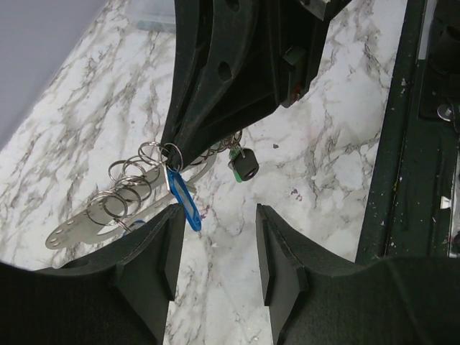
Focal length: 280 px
(1) How far forward until the jaws are level with the dangling blue key at x=175, y=181? A rough figure will do.
Solution: about 32 mm
(2) Is the dangling blue key at x=175, y=181 right of the gripper or left of it?
Solution: left
